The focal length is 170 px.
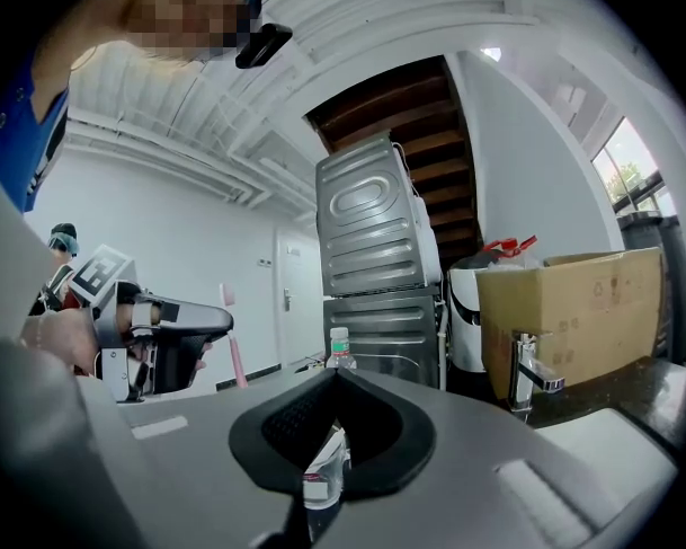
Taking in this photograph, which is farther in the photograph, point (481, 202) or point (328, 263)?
point (481, 202)

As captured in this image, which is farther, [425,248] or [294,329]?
[294,329]

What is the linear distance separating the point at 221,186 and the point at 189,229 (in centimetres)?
63.7

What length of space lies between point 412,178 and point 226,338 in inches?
101.34

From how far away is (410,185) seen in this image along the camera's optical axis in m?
0.768

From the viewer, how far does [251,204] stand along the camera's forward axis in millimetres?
2009

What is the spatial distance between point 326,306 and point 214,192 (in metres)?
2.064

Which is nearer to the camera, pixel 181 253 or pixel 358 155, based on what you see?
pixel 358 155

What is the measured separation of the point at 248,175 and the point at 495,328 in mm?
2340

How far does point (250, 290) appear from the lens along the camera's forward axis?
195.9cm

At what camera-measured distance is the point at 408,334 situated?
0.614m

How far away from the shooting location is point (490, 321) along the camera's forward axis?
0.526 meters

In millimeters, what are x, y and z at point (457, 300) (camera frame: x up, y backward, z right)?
(-187, -1135, 861)

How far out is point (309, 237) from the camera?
309.1 cm

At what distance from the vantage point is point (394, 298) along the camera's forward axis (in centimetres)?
65.6

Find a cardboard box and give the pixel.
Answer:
(569, 310)

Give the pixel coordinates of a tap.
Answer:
[528,371]

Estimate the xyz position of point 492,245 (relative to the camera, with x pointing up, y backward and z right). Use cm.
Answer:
(12.9, -58.4, 62.8)

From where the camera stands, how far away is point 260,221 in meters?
2.234
